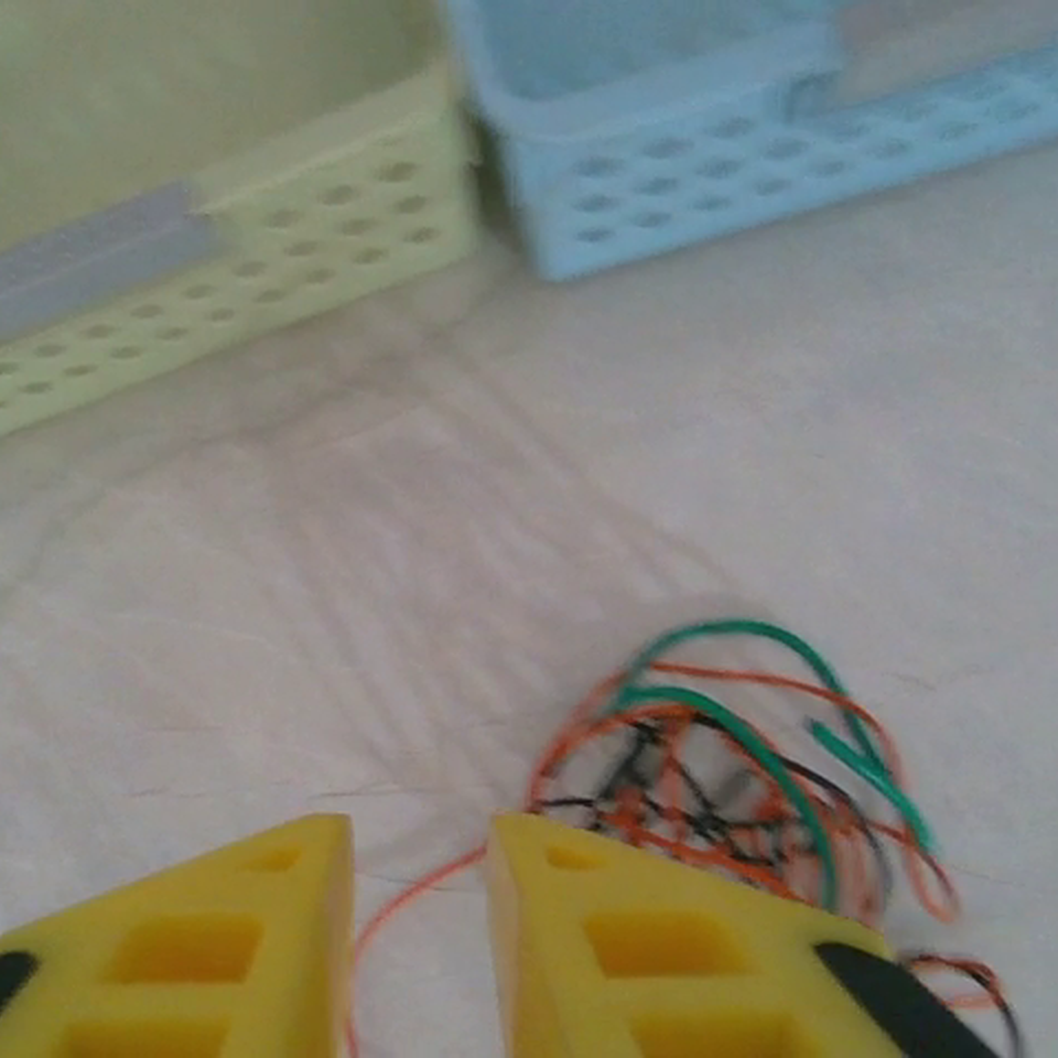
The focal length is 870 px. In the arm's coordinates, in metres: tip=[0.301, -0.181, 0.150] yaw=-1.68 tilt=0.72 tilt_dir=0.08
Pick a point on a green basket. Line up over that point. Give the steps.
Green basket: at (164, 241)
Where the gripper would land: (503, 800)
Error right in the image: about -0.061 m
Error up in the image: about 0.115 m
Image right, in the arm's axes = (cos(yaw), sin(yaw)) = (cos(-1.68), sin(-1.68)) = (-0.109, -0.994)
Image up, in the arm's axes = (-sin(yaw), cos(yaw)) = (0.994, -0.109)
Move = error right * image right + error up * image up = -0.061 * (-0.109, -0.994) + 0.115 * (0.994, -0.109) = (0.121, 0.048) m
New position = tip + move = (0.301, -0.181) + (0.121, 0.048) = (0.422, -0.133) m
Distance to move = sqrt(0.121^2 + 0.048^2) = 0.130 m
Already lined up (within 0.02 m)? 0.130 >= 0.02, so no
